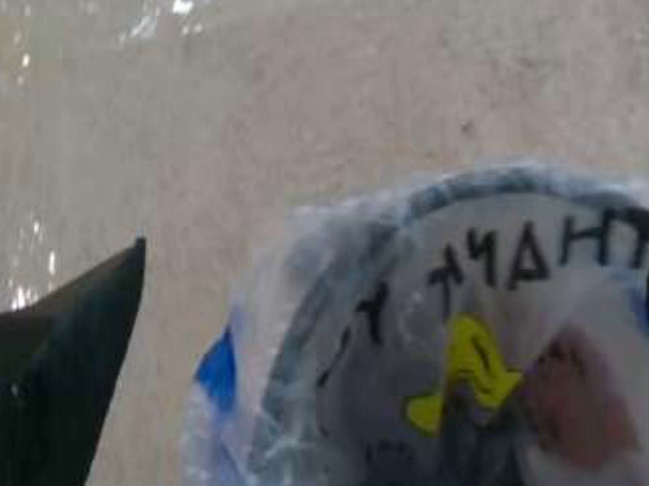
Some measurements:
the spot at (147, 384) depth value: 51 centimeters
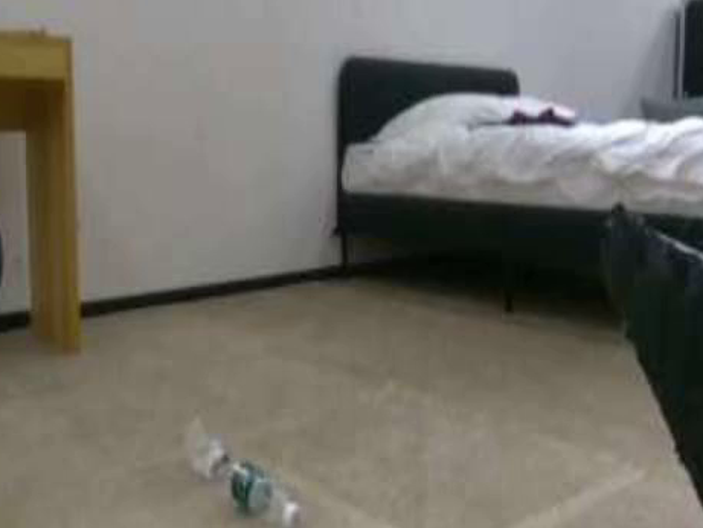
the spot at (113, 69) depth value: 285 centimeters
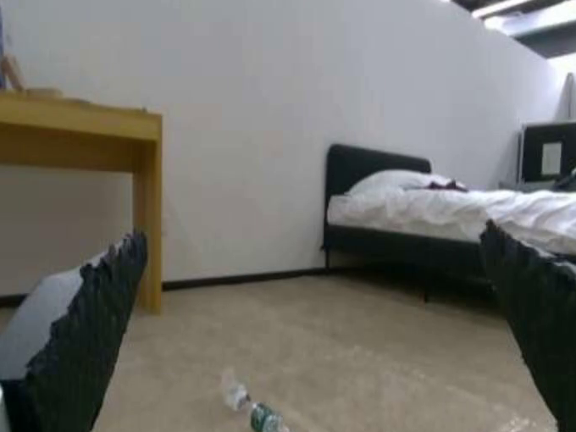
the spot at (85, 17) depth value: 230 centimeters
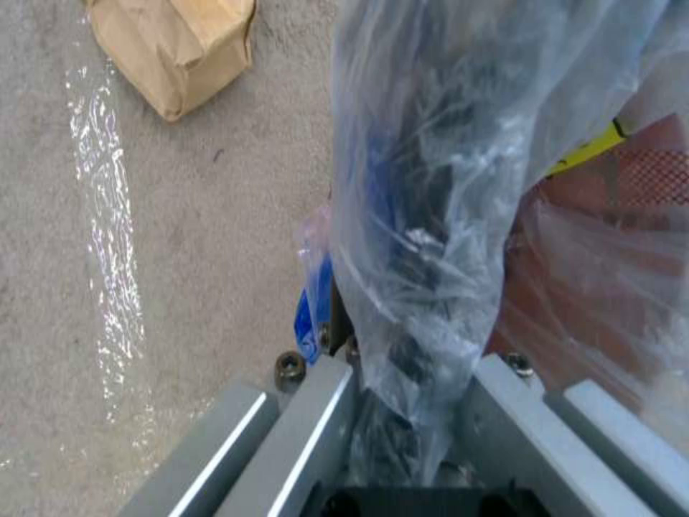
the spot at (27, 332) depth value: 32 centimeters
